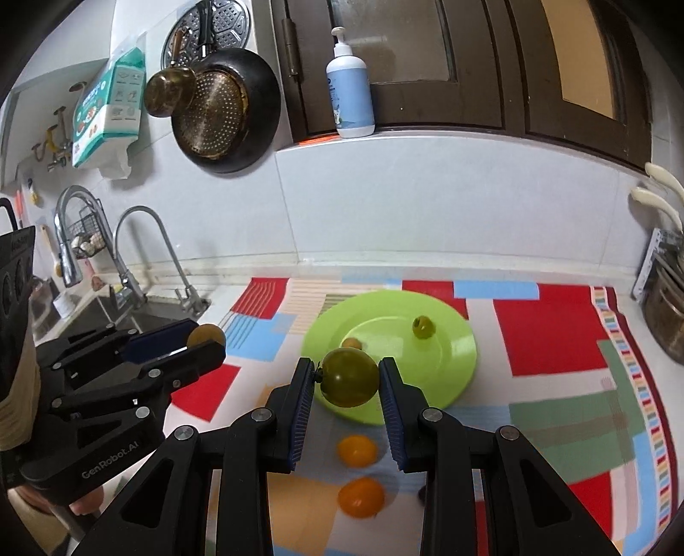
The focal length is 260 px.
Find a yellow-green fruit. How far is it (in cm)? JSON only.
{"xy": [350, 383], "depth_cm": 10.3}
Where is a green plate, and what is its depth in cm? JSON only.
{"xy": [440, 363], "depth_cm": 29.2}
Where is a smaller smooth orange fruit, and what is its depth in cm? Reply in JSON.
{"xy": [362, 497], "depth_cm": 16.2}
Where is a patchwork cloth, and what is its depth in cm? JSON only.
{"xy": [561, 371], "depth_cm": 24.5}
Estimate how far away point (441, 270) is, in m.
0.405
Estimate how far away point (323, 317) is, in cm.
37.4
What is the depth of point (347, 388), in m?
0.103
